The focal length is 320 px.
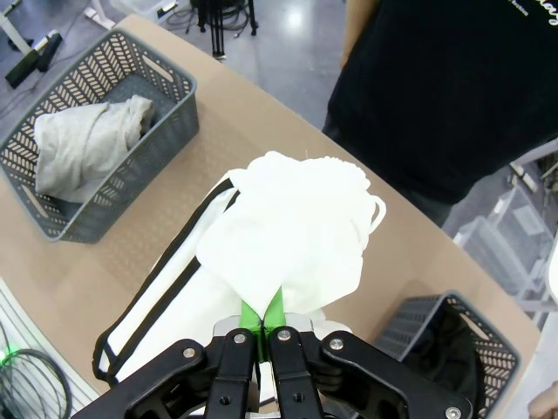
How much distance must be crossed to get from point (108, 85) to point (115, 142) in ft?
0.614

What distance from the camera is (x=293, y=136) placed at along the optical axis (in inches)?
21.03

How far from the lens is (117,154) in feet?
1.369

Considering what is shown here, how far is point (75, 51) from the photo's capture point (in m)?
1.485

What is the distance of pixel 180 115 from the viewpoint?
1.375 feet

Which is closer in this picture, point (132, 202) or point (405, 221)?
point (132, 202)

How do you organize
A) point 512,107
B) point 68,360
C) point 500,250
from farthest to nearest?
point 500,250
point 68,360
point 512,107

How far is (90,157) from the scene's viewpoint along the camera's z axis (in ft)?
1.307

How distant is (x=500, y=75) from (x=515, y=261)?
1.504 m

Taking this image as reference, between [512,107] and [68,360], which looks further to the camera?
[68,360]

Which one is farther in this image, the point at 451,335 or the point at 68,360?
the point at 68,360

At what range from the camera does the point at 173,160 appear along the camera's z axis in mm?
509

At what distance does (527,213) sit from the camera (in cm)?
145.7

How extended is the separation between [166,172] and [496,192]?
5.915ft

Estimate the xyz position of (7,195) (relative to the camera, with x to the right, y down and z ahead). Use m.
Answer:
(-0.544, -0.042, 0.465)

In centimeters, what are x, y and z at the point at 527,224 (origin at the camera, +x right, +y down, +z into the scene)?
(150.9, 4.7, 150.5)

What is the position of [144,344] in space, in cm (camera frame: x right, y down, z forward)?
(-9.7, 9.1, 20.1)

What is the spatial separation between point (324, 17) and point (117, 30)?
1.660 m

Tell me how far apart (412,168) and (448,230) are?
1122 millimetres

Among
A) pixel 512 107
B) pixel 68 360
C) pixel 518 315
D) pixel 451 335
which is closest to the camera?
pixel 512 107

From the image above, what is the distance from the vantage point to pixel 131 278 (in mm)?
464

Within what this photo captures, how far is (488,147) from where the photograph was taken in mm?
400

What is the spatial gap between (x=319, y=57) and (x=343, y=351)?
1792 millimetres
